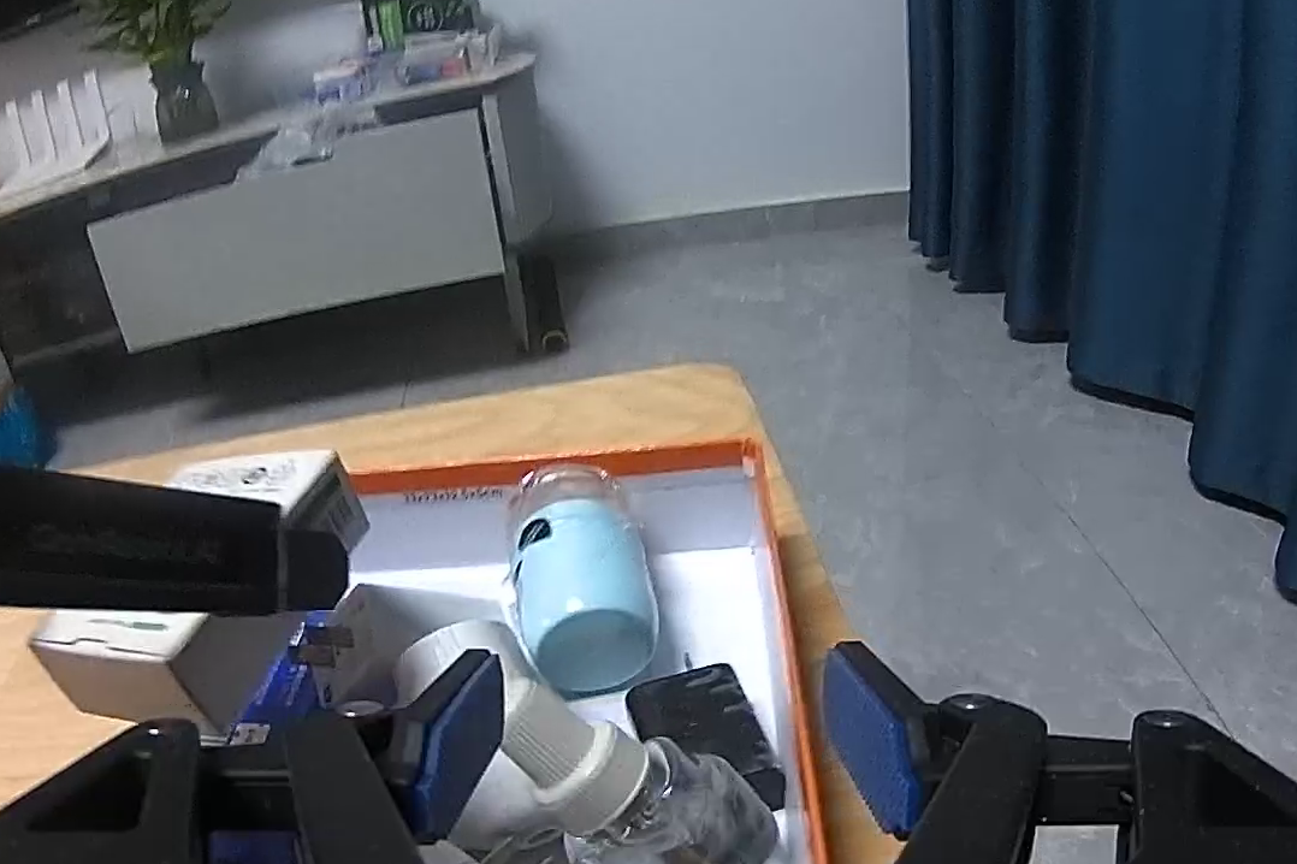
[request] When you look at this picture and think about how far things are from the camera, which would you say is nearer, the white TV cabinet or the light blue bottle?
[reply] The light blue bottle.
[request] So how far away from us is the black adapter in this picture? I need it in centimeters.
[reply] 24.9 cm.
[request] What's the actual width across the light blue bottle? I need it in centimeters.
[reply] 4.4 cm.
